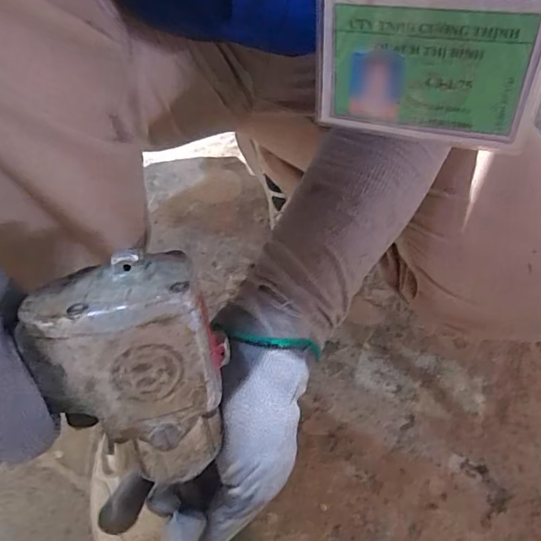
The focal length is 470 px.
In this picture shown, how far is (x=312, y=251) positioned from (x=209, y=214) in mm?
444

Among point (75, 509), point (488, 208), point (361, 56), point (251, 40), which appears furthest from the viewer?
point (75, 509)

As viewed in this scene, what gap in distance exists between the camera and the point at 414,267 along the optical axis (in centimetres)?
35.9

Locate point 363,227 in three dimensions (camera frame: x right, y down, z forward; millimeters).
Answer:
(55, -25, 275)

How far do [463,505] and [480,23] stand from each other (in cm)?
37.1

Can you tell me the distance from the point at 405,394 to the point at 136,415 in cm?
33.5

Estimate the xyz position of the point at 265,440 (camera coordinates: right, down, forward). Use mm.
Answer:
(-2, 86, 239)

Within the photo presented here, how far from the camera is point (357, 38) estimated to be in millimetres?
208

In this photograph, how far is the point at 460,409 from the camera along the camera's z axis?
452 mm

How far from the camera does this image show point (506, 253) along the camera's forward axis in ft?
1.054

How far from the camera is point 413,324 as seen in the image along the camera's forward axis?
20.87 inches

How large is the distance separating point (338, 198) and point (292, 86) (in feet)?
0.561

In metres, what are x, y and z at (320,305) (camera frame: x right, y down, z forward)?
(0.028, 0.020, 0.259)

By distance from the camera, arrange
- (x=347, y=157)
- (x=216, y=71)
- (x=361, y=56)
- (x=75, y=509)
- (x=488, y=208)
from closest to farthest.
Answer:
1. (x=361, y=56)
2. (x=347, y=157)
3. (x=488, y=208)
4. (x=216, y=71)
5. (x=75, y=509)

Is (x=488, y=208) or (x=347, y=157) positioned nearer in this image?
(x=347, y=157)

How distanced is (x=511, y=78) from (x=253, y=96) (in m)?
0.266

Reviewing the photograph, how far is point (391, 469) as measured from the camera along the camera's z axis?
1.370 feet

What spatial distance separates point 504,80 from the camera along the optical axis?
0.193 m

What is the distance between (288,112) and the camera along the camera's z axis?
1.390 ft

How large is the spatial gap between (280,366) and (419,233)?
0.167m

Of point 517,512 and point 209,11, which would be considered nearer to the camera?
point 209,11

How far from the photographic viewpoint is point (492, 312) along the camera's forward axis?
1.111 feet
